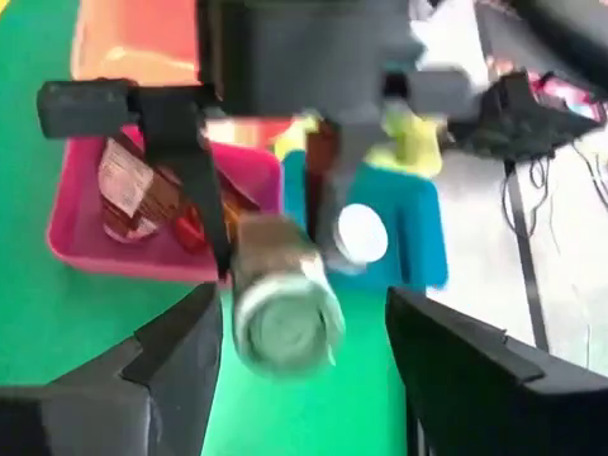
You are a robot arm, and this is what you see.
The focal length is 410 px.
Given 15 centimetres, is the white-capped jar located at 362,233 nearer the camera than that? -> No.
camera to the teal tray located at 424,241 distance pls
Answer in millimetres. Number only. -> 470
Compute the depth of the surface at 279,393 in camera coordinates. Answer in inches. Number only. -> 15.0
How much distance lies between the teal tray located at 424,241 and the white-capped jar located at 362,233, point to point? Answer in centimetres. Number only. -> 14.9
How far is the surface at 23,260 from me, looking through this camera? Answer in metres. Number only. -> 0.326
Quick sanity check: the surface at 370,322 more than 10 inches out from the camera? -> Yes.
